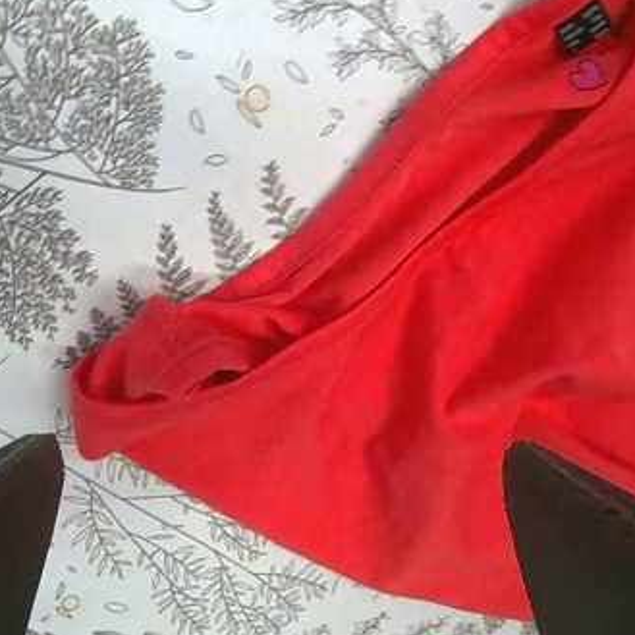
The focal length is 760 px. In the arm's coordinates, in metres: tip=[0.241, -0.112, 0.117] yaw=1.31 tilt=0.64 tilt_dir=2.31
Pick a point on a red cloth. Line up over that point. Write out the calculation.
Red cloth: pixel (630, 255)
Going straight down, the gripper lands at: (191, 352)
Offset right in the picture: about 0.155 m
Offset up in the picture: about 0.014 m
Picture right, in the arm's axes = (cos(yaw), sin(yaw)) = (cos(1.31), sin(1.31)) = (0.258, 0.966)
Picture up, in the arm's axes = (-sin(yaw), cos(yaw)) = (-0.966, 0.258)
Move = offset right * picture right + offset up * picture up = 0.155 * (0.258, 0.966) + 0.014 * (-0.966, 0.258) = (0.026, 0.153) m
Goal = tip + move = (0.241, -0.112) + (0.026, 0.153) = (0.267, 0.041) m
Length of the move = sqrt(0.026^2 + 0.153^2) = 0.155 m
Lined up before moving (within 0.02 m)? 0.155 >= 0.02, so no
